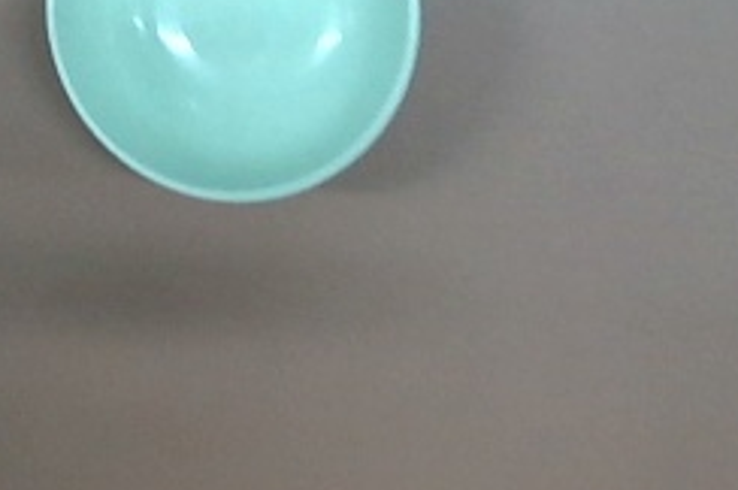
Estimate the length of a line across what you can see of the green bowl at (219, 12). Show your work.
True span ~ 13.5 cm
Edges: (49, 12), (418, 12)
Apparent span = 418 - 49 = 369 px
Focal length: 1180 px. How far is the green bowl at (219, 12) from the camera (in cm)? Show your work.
Depth = focal length * true span / apparent span = 1180 * 13.5 / 369 = 43.2 cm
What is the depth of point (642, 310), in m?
0.510
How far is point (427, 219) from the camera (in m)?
0.499
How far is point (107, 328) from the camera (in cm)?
51.9
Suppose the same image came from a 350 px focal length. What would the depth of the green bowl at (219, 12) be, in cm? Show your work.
Depth = focal length * true span / apparent span = 350 * 13.5 / 369 = 12.8 cm
